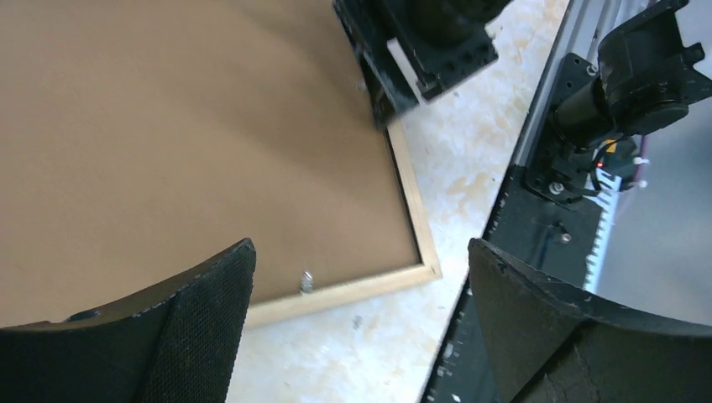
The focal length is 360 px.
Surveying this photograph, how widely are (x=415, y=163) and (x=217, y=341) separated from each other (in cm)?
28.7

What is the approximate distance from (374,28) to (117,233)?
10.12 inches

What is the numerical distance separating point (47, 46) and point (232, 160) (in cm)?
18.5

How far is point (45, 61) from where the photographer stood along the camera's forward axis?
1.008 feet

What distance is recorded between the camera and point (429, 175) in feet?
1.205

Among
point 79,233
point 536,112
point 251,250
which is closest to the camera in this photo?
point 251,250

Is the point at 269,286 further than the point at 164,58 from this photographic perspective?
No

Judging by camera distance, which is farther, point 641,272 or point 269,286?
point 641,272

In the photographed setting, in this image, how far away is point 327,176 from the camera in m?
0.341

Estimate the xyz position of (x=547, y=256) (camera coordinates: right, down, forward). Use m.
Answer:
(0.190, 0.056, 0.369)

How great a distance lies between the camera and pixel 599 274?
1.245ft

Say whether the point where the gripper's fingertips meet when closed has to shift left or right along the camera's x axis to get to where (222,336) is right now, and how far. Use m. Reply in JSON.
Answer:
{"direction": "left", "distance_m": 0.043}

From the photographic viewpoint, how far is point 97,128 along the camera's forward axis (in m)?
0.303

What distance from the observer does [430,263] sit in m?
0.342

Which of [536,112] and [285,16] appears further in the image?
[536,112]

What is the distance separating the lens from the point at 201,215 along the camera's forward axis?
306mm

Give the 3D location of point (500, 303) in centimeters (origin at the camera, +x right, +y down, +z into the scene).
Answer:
(4.3, 3.2, 11.3)

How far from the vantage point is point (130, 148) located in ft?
1.002

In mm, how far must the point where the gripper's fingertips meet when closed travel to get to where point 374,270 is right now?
186

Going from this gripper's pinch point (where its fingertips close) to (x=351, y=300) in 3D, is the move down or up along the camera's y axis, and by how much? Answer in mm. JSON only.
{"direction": "down", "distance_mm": 68}

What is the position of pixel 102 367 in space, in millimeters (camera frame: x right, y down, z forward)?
(-44, 28, 61)

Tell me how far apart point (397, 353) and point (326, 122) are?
0.732 feet

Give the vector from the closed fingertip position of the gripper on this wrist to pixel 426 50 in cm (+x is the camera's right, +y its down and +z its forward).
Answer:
(4.7, -12.9, 11.5)

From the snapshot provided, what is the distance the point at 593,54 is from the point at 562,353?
0.513 metres

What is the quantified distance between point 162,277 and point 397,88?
0.238 metres

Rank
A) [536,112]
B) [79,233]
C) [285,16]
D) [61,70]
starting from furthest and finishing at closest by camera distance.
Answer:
[536,112] → [285,16] → [61,70] → [79,233]

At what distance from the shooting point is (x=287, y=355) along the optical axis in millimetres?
295
